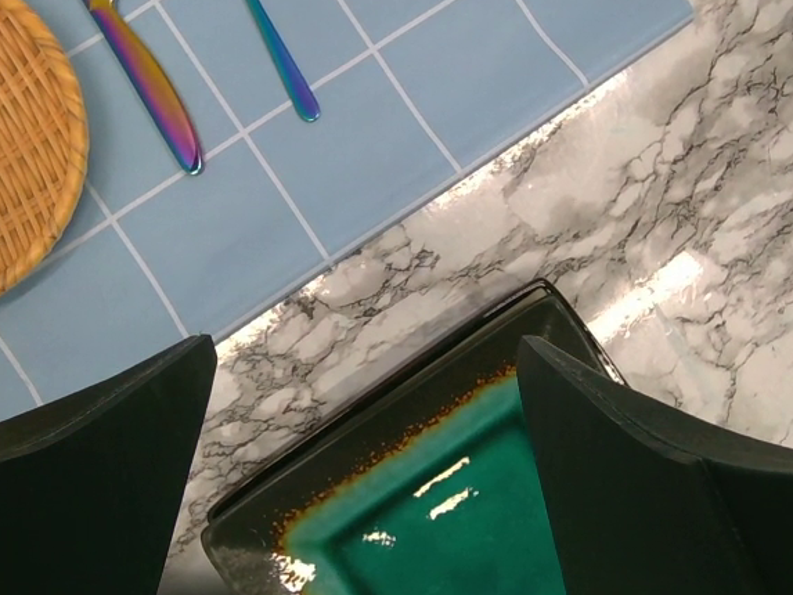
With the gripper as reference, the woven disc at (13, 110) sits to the left.
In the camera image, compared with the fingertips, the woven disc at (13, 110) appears higher.
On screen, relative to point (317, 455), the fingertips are higher.
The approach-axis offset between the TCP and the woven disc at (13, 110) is 6.1 in.
